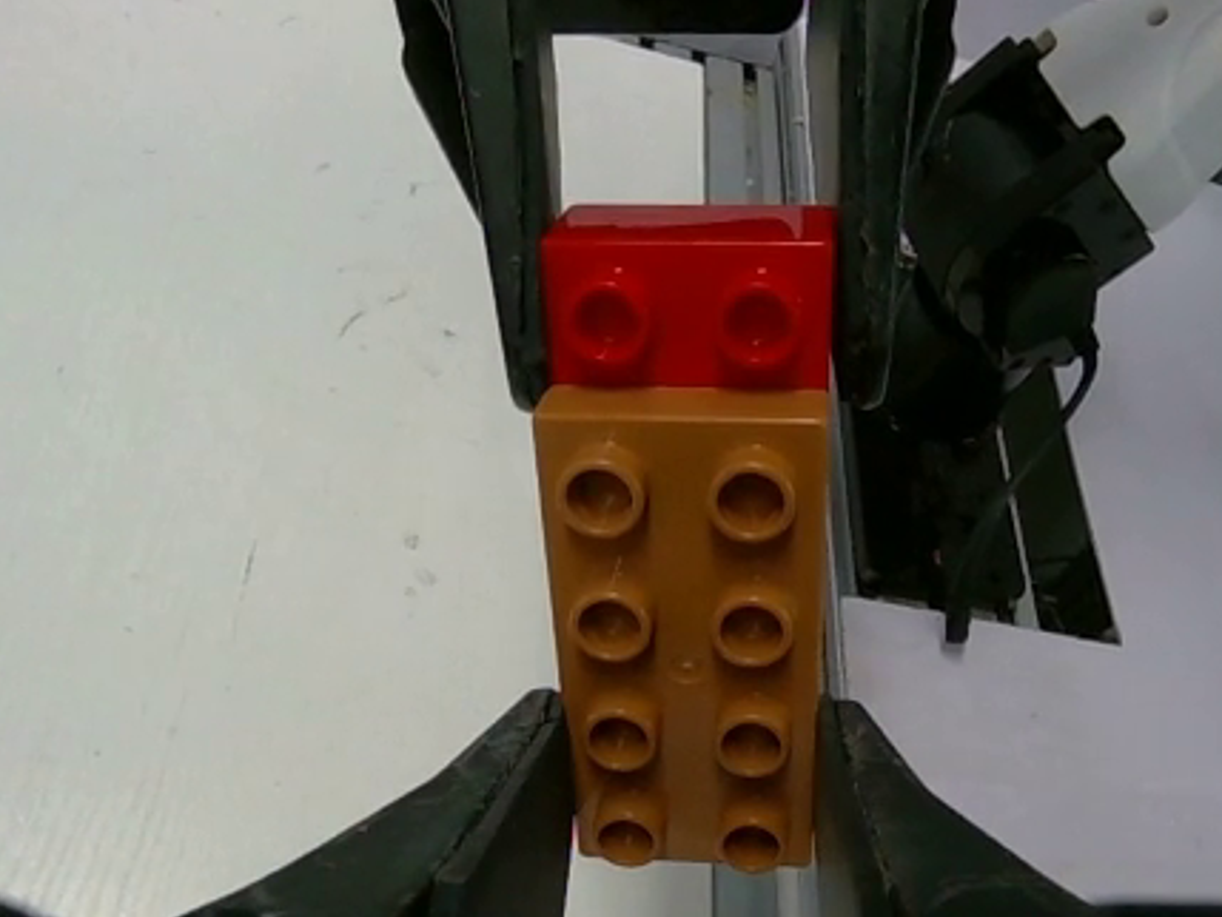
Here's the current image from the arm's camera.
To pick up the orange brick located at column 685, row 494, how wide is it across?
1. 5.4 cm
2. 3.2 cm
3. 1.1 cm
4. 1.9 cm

2

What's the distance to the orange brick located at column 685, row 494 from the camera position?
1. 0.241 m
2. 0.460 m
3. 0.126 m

3

